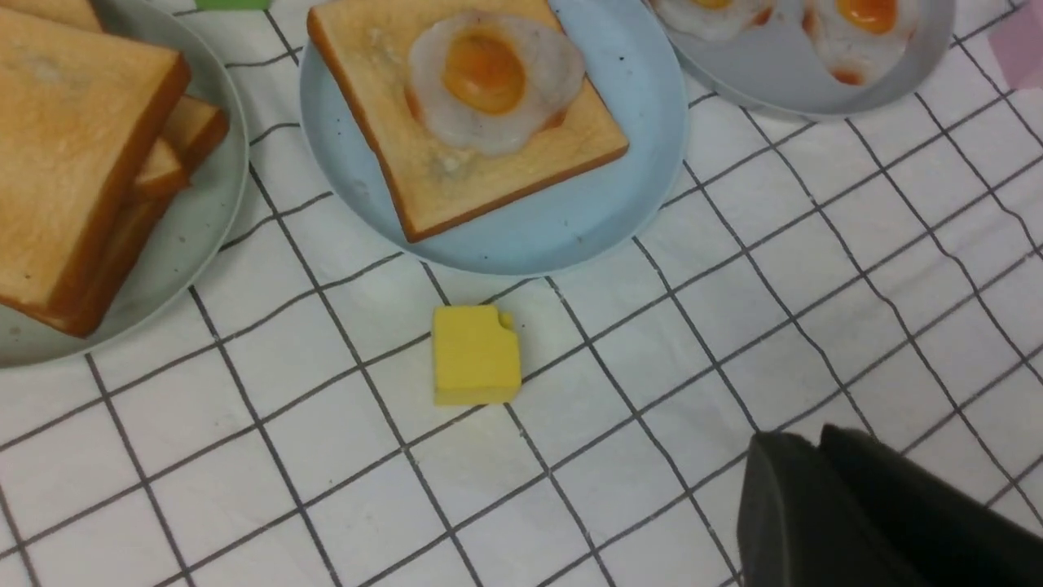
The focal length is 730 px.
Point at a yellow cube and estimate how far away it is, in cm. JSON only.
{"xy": [473, 335], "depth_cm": 30.3}
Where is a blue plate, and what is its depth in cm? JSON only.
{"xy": [566, 222], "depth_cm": 36.0}
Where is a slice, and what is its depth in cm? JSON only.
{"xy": [92, 84], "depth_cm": 29.4}
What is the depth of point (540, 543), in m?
0.315
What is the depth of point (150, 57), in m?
0.298
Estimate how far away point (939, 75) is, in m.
0.421
